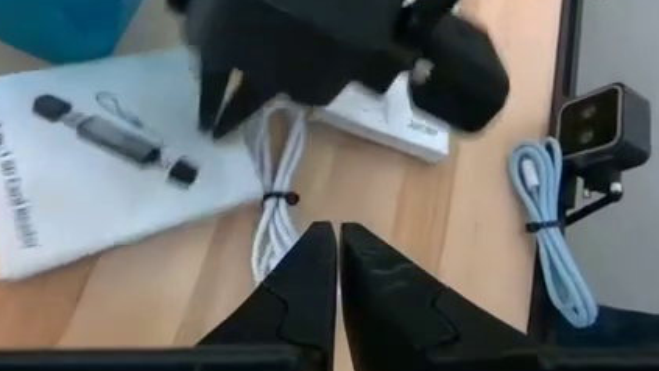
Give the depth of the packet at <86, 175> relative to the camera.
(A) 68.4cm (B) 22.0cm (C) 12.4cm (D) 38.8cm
(B)
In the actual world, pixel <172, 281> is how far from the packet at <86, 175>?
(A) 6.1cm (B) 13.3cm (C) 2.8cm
(A)
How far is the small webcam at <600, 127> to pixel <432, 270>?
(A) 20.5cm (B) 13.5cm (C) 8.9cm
(B)
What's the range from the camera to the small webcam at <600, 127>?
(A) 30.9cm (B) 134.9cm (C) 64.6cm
(A)
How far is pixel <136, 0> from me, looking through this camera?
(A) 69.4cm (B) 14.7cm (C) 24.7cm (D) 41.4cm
(C)
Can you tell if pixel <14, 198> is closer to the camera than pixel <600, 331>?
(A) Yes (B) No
(A)
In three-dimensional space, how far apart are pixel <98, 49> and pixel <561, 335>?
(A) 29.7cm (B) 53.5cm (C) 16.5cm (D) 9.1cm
(A)
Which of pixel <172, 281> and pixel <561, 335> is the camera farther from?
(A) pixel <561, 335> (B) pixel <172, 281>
(A)
